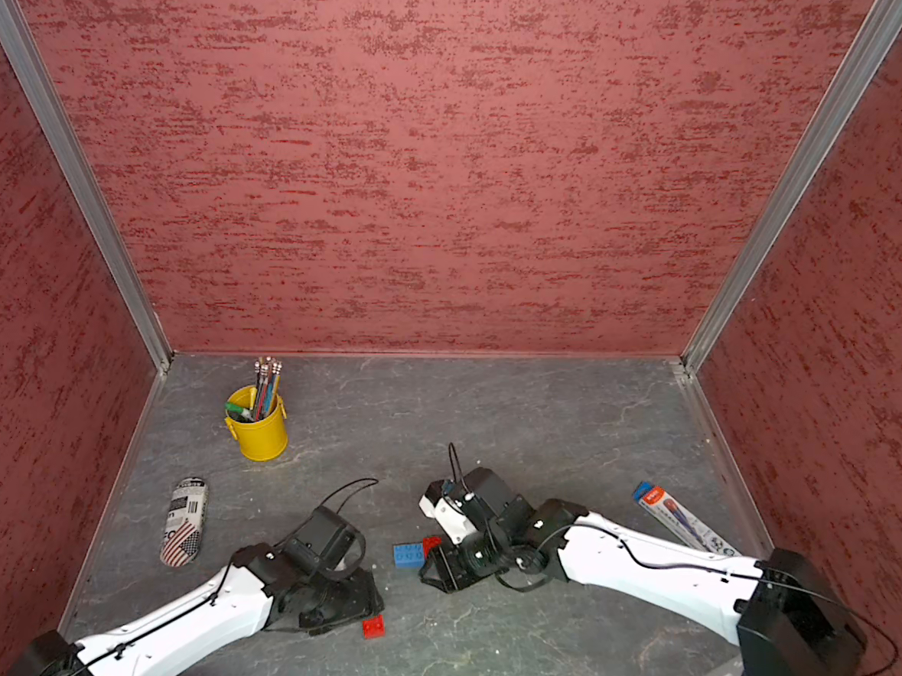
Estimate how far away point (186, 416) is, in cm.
113.3
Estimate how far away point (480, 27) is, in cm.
76.6
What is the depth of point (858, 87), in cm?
81.5
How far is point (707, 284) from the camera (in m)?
1.126
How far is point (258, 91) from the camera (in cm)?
83.6
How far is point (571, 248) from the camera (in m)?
1.048
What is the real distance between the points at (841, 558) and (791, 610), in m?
0.481
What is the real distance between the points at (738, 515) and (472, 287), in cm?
66.6
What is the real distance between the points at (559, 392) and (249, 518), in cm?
67.9
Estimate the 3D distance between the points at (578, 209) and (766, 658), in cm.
77.8
